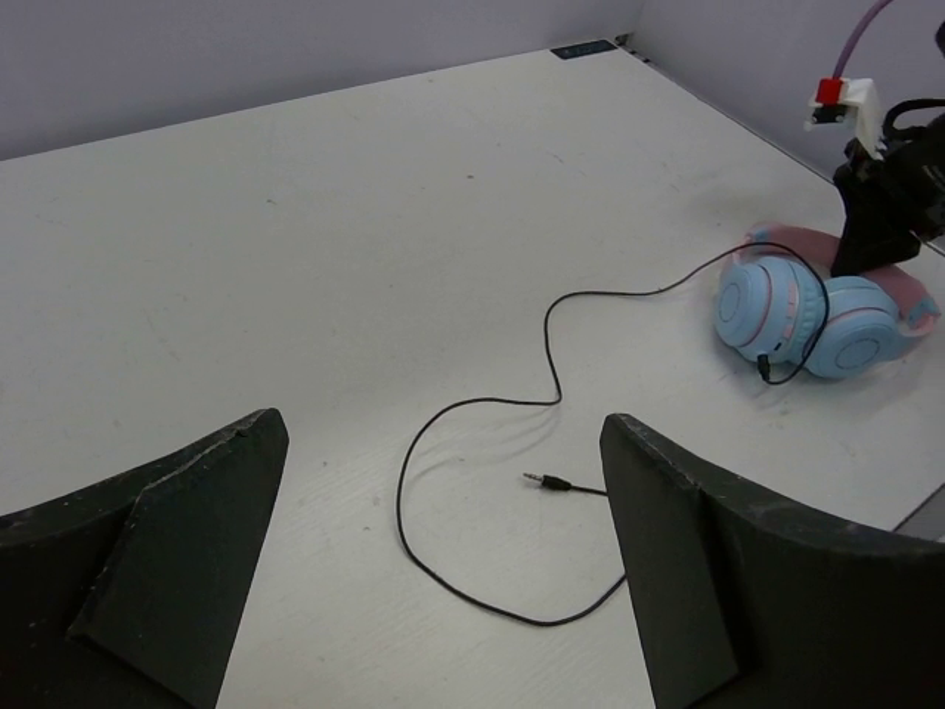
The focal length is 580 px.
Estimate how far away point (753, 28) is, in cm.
75.2
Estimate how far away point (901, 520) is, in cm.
41.6
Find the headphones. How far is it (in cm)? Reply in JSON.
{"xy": [770, 303], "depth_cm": 44.3}
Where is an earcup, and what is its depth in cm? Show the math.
Location: (861, 336)
Edge pixels: (848, 375), (871, 282)
Size in the image = sqrt((871 - 848)^2 + (375 - 282)^2) = 96 px
Physical size ≈ 7.5 cm
Depth = focal length * physical size / size in the image = 580 * 7.5 / 96 = 45.3 cm
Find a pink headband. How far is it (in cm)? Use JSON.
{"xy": [818, 247], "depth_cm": 55.6}
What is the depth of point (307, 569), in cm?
35.5
